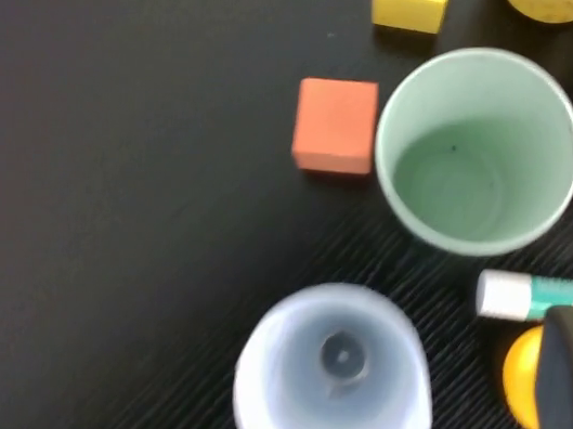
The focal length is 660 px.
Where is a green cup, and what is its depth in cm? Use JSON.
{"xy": [474, 164], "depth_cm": 33.9}
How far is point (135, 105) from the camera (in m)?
0.363
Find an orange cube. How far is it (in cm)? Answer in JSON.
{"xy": [336, 122], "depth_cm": 30.1}
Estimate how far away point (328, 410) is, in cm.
28.5
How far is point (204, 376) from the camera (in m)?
0.319
